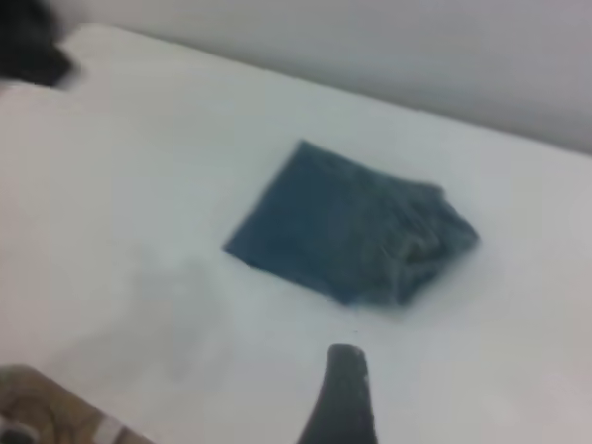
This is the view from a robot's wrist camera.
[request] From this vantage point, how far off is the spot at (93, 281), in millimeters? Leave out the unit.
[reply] 804
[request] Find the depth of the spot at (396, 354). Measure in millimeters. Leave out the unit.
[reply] 678
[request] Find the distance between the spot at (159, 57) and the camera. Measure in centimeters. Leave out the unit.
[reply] 108.9
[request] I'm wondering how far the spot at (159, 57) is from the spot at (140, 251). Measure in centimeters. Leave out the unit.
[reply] 43.8
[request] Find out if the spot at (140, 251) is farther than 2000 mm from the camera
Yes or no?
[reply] no
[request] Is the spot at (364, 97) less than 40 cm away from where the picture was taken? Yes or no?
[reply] no
